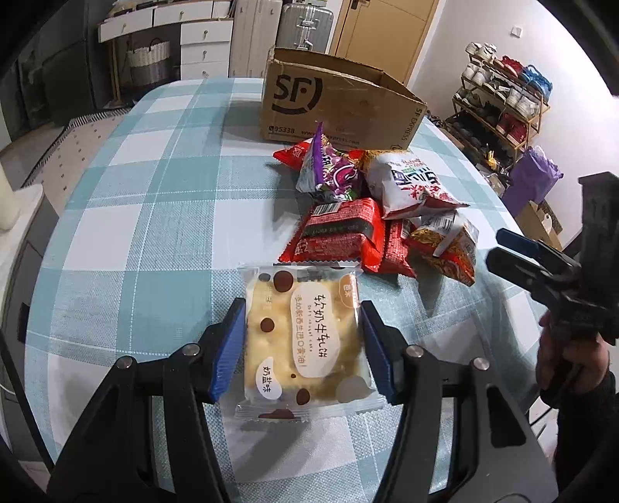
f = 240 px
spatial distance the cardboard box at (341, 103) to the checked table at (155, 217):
23.1 cm
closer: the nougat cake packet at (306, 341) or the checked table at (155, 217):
the nougat cake packet
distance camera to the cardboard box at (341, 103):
23.8 cm
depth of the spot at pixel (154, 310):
13.9 cm
